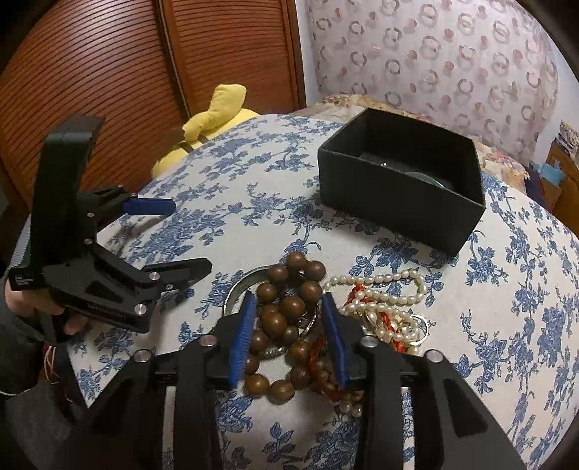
[request] Which one is closer up, the open black box at (x=405, y=209) or the yellow plush toy at (x=217, y=115)?
[reply] open black box
[request] Compare the depth of the surface at (x=383, y=243) and the surface at (x=332, y=131). Which is farther?
[reply] surface at (x=332, y=131)
[request] The surface at (x=163, y=289) and the surface at (x=224, y=101): how much farther off is the second one? Report lengths in millimeters. Roughly is fine. Number only.
[reply] 392
[request] When you look at this picture and think about how far things are from the camera, which would you say is nearer, the surface at (x=273, y=89) or the surface at (x=439, y=86)?
[reply] surface at (x=273, y=89)
[request] Estimate the real-world distance between the yellow plush toy at (x=217, y=115) and the open black box at (x=405, y=209). Report lengths in millimeters. Roughly is fine. Number only.
[reply] 586
[request] Quick check: how far is the surface at (x=273, y=89) from the surface at (x=439, y=86)? Report lengths in millimeters. Roughly is fine. Number only.
[reply] 1411
[request] Could you work out the distance between the surface at (x=383, y=243) and the surface at (x=332, y=131)? Report lengths in millimeters. Roughly is fine. Number only.
[reply] 215
[request] Estimate how far from the lens the surface at (x=261, y=345) is. Report lengths in millimeters. Roughly is fine. Number only.
[reply] 112
